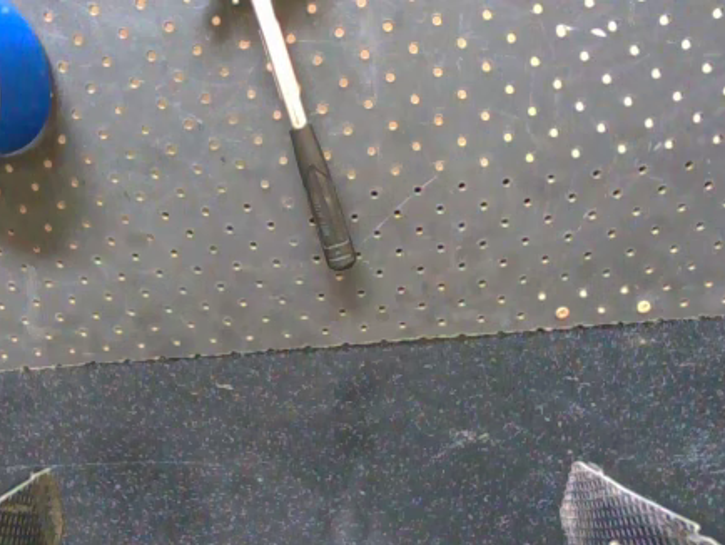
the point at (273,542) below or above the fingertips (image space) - below
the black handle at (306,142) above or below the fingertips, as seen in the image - above
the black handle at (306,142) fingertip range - 24.5 cm
